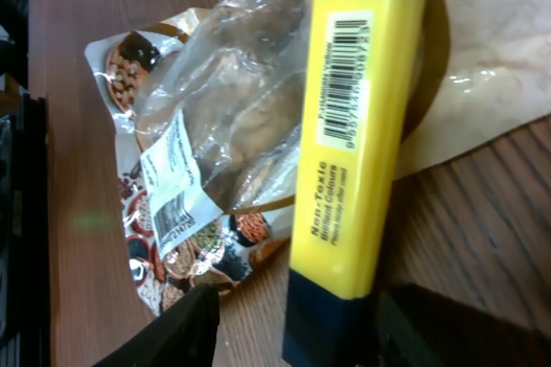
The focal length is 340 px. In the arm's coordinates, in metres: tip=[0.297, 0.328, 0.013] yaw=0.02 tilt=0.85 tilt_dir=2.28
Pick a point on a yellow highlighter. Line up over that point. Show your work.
Yellow highlighter: pixel (367, 21)
Spot straight below the gripper: (302, 301)
Error right in the image: about 0.031 m
Error up in the image: about 0.064 m
Image right, in the arm's axes = (cos(yaw), sin(yaw)) = (cos(0.02), sin(0.02)) = (1.000, 0.020)
Image up, in the arm's axes = (-sin(yaw), cos(yaw)) = (-0.020, 1.000)
Move = error right * image right + error up * image up = 0.031 * (1.000, 0.020) + 0.064 * (-0.020, 1.000) = (0.030, 0.065) m
Target = tip + move = (0.297, 0.328) + (0.030, 0.065) = (0.327, 0.393) m
Length of the move = sqrt(0.030^2 + 0.065^2) = 0.072 m
Already lined up (within 0.02 m)? 0.072 >= 0.02, so no
